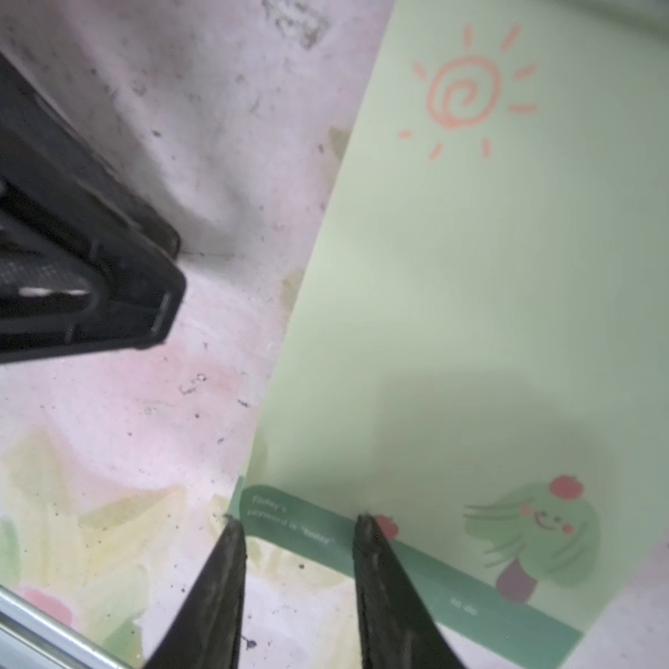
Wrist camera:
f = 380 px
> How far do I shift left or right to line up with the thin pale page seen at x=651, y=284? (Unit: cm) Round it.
right: 6 centimetres
